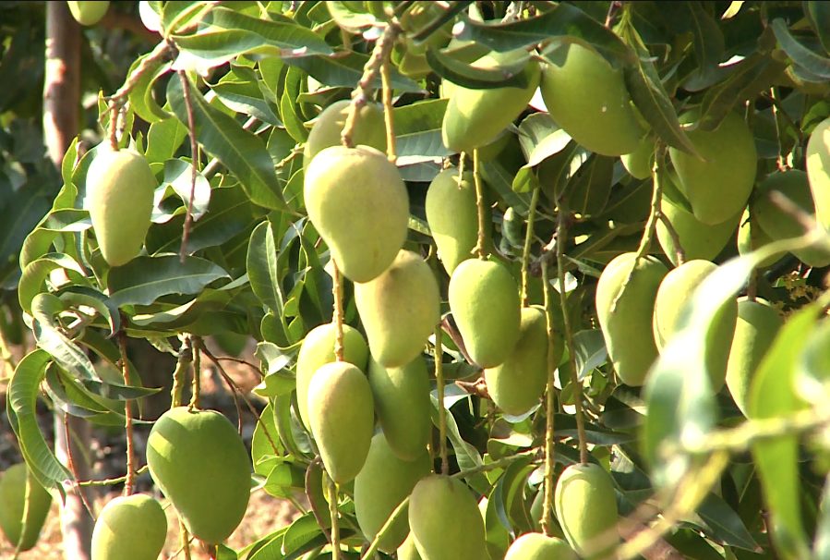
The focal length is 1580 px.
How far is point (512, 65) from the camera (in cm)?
113.4
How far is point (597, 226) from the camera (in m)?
1.526
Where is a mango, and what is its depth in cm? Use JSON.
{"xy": [357, 208], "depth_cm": 107.7}
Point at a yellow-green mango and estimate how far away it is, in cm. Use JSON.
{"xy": [201, 470], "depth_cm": 143.2}
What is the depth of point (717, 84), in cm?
126.7
